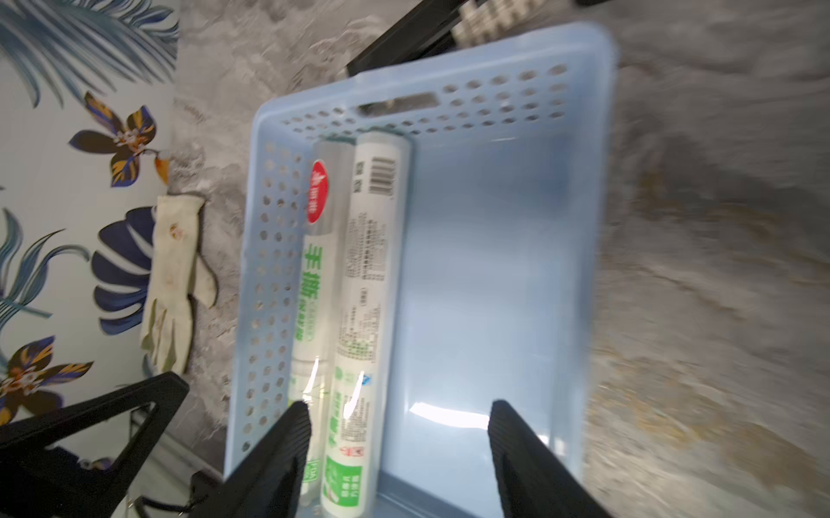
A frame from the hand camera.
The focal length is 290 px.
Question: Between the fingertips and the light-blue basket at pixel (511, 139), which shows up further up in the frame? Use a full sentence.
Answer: The light-blue basket at pixel (511, 139) is further up in the frame.

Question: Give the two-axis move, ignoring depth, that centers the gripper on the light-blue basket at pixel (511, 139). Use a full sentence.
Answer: To aim the arm at the light-blue basket, jog it 8.2 cm right and 6.2 cm up.

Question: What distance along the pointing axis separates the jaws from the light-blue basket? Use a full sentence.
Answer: Looking down the gripper's axis, the fingertips are behind the light-blue basket by 18.1 cm.

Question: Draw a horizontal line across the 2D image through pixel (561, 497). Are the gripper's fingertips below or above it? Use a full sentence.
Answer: In the 2D image, the gripper's fingertips are above pixel (561, 497).

